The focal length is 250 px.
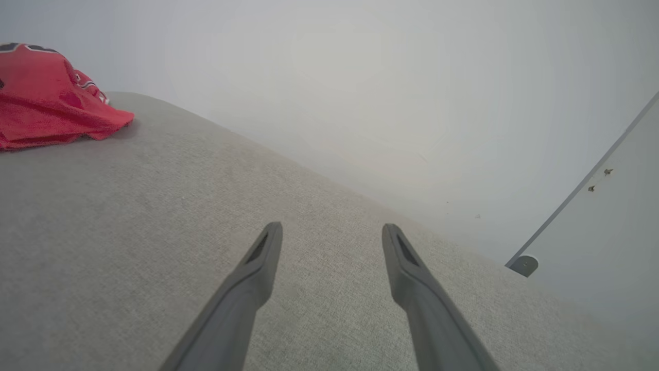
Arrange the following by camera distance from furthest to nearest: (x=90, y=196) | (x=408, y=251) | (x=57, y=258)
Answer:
(x=90, y=196) > (x=57, y=258) > (x=408, y=251)

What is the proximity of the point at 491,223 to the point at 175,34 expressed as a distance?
3.099 feet

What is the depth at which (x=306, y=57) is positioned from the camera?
0.553 metres

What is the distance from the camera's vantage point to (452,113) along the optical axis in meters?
0.462

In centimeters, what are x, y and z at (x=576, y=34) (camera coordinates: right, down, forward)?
(35.7, -21.7, 34.2)

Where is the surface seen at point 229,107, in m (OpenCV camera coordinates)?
(-0.283, -0.220, 0.722)

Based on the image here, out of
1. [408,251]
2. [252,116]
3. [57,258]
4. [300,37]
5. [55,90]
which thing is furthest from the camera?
[252,116]

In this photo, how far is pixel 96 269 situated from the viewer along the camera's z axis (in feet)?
0.571

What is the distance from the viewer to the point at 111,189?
24.1 cm

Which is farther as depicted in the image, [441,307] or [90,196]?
[90,196]

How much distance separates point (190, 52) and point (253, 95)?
245mm

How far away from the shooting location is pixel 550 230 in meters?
0.527

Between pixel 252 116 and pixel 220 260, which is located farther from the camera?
pixel 252 116

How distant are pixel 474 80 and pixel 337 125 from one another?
279 mm

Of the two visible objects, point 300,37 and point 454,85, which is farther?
point 300,37

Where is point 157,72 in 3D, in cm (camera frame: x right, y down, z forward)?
(-55.5, -36.7, 80.8)

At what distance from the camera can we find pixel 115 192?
0.239 meters

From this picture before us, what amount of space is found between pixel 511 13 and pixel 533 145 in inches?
8.39

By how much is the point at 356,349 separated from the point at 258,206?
0.538 feet

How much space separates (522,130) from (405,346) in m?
0.420

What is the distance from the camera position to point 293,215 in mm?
275

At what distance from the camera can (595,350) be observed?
9.04 inches

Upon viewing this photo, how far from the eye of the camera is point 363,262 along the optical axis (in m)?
0.242
